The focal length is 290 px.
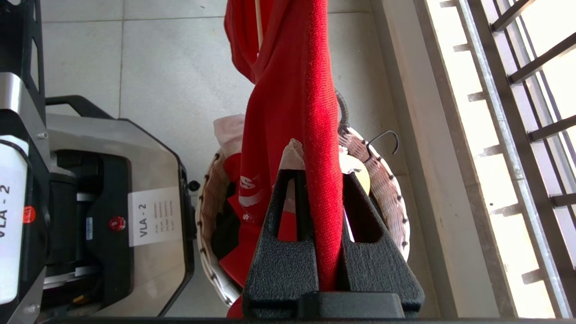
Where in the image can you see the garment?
(293, 90)

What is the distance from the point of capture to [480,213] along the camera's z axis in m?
0.589

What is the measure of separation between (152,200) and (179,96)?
0.440 m

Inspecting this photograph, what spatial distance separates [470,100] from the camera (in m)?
0.648

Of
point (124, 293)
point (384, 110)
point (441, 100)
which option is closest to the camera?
point (124, 293)

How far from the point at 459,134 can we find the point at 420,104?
18.0 cm

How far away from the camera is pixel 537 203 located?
54.8 cm

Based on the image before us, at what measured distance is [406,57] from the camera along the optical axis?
0.833 m

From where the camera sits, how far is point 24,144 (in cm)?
36.7

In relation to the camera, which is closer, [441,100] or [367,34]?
[441,100]

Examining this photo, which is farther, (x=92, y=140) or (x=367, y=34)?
(x=367, y=34)

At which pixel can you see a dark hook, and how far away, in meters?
[397,139], 0.890 meters

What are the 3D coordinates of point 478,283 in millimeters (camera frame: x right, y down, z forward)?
(403, 260, 614)

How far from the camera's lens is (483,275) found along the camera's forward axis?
59.6 cm

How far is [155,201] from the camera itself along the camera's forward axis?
0.557 m

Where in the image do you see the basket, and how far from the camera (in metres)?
(387,189), 0.519 metres

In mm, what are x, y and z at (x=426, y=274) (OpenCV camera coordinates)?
(374, 307, 790)

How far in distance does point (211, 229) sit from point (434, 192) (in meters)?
0.569

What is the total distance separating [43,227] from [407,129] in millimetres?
839

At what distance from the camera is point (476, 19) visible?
675 millimetres
